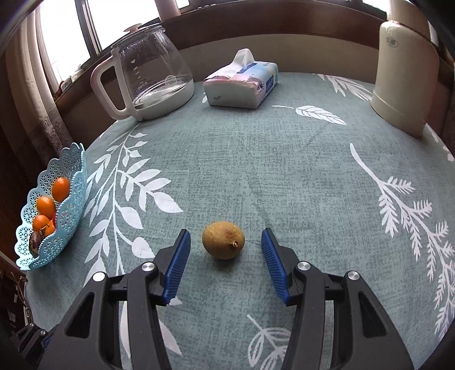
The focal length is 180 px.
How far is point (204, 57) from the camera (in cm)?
40.2
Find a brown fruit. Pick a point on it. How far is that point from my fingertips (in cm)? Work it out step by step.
Where the fingertips would meet: at (227, 236), depth: about 12.9 cm
Brown fruit: at (223, 239), depth: about 10.9 cm
Forward = object depth - fingertip depth = 10.9 - 12.9 = -2.0 cm
Right of the fingertips: about -0.3 cm
Down from the fingertips: about -0.4 cm
Distance = sqrt(forward^2 + right^2 + down^2) = sqrt((-2.0)^2 + (-0.3)^2 + (-0.4)^2) = 2.1 cm
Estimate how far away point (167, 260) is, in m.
0.086
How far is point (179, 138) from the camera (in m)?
0.224
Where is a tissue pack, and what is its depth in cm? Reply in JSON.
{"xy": [242, 84], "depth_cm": 22.1}
